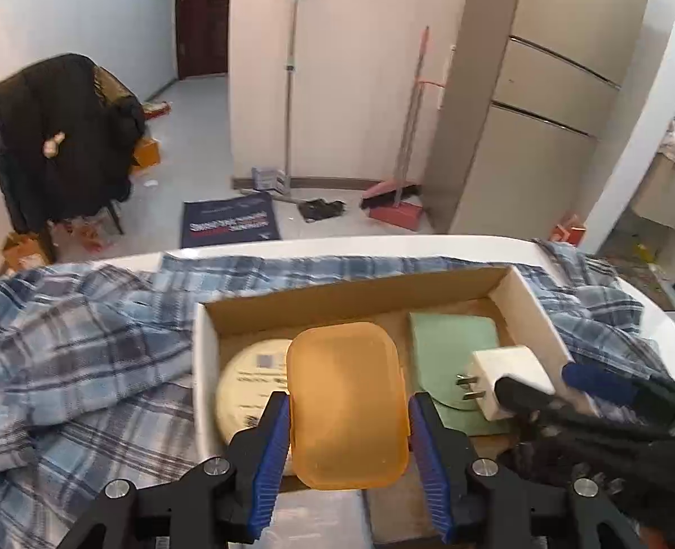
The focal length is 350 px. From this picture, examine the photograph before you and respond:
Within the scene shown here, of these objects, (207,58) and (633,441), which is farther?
(207,58)

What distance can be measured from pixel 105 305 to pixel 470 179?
48.97 inches

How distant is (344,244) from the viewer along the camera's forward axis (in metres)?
0.33

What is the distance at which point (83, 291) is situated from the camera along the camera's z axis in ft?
0.78

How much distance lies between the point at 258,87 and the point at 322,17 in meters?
0.41

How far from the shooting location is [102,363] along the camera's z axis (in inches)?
7.89

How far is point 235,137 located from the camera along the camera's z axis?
1.51 meters

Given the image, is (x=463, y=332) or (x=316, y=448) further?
(x=463, y=332)

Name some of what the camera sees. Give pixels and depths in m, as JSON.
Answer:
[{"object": "open cardboard box", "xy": [532, 298], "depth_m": 0.237}, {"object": "grey packet", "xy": [312, 535], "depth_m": 0.129}, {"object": "orange plastic lid", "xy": [346, 428], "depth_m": 0.113}, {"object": "charger", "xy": [515, 362], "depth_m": 0.215}]

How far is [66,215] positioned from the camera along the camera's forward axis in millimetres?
1060

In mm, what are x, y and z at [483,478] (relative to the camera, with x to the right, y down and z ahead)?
(34, 46, 65)

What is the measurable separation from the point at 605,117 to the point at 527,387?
1.39 metres

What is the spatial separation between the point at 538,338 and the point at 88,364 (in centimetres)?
33.4

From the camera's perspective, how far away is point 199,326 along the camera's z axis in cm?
19.2

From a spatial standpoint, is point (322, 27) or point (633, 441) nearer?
point (633, 441)

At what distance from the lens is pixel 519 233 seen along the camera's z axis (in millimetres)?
1390

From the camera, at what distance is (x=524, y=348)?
22.5cm

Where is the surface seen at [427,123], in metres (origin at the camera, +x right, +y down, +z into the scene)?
(0.413, -0.720, 1.482)
